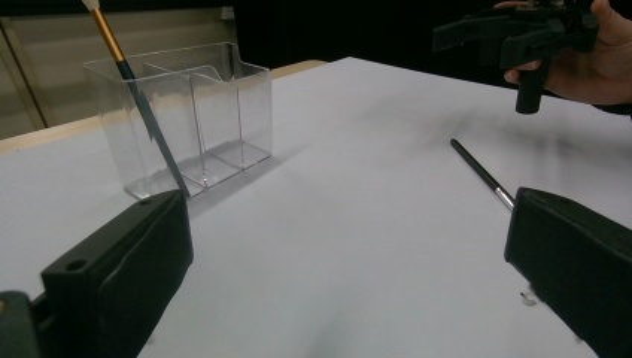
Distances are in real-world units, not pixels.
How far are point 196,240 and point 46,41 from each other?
141.7 centimetres

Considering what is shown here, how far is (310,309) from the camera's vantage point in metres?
0.183

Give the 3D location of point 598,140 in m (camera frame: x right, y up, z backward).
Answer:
(0.349, 0.047, -0.397)

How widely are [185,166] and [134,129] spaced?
4.7cm

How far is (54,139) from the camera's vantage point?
38.5 centimetres

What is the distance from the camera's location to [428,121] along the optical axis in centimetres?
42.7

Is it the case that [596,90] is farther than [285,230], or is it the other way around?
[596,90]

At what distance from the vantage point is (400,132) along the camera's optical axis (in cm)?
39.6

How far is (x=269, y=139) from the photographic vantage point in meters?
0.314

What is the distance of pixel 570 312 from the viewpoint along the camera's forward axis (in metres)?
0.067

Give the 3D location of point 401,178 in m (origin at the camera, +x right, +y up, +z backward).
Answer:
(0.081, 0.001, -0.306)

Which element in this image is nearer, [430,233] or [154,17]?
[430,233]

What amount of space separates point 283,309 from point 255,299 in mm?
18

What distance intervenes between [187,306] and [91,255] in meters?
0.139

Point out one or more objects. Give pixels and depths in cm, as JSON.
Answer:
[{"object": "loose brush", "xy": [480, 173], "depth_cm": 31.3}]

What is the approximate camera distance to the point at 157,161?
22.4cm

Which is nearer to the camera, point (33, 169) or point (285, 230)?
point (285, 230)

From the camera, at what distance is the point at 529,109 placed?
0.363 metres
